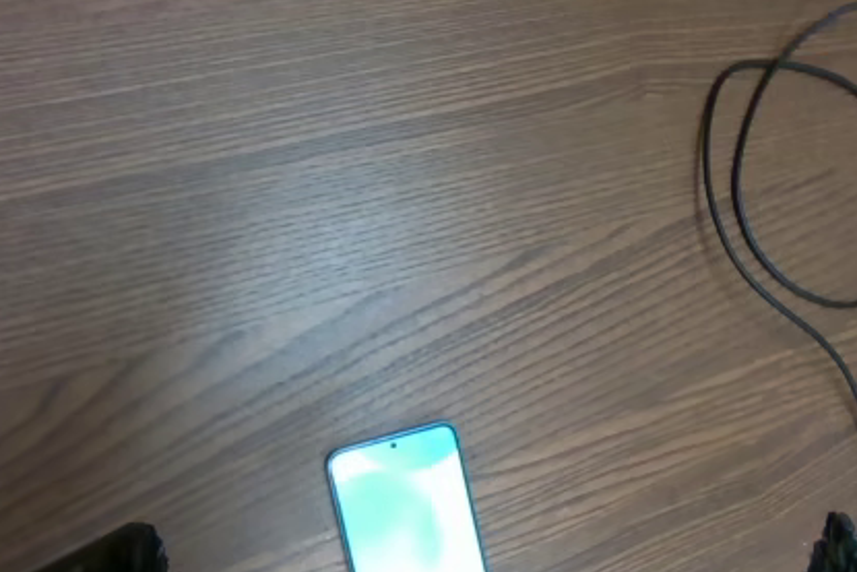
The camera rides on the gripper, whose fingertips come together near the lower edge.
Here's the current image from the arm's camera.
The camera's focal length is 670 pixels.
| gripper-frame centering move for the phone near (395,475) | Left 2 inches / down 7 inches |
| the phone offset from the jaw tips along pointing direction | 9 inches |
